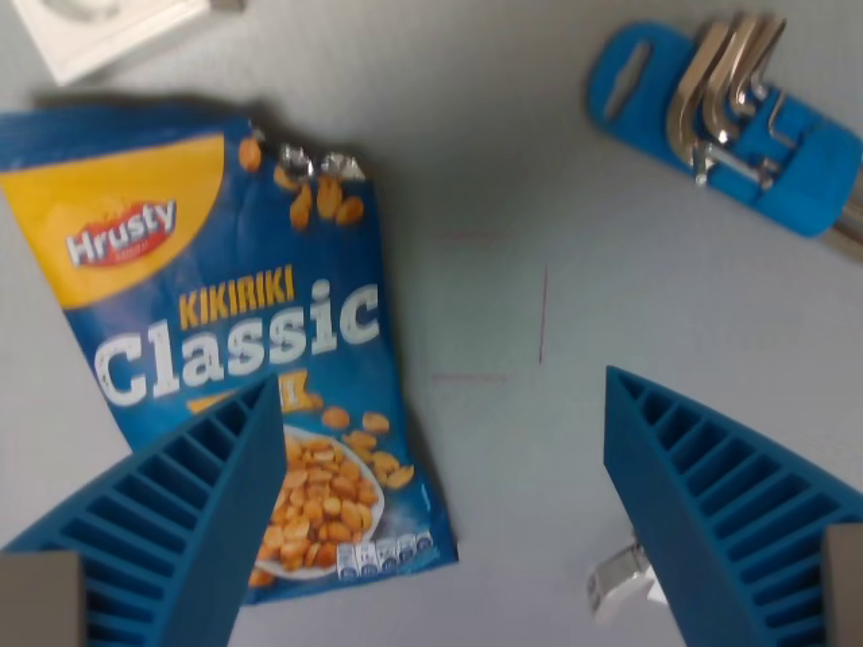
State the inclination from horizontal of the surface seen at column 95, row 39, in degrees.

1°

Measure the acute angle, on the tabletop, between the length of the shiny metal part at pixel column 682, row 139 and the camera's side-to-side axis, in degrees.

78°

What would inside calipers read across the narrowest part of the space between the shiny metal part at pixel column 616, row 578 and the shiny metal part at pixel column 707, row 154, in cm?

18.2 cm

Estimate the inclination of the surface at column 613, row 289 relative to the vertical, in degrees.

90°

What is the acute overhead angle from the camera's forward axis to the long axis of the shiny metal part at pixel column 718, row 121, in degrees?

9°

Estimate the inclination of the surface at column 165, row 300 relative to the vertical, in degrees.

84°

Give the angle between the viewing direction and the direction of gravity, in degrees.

20°

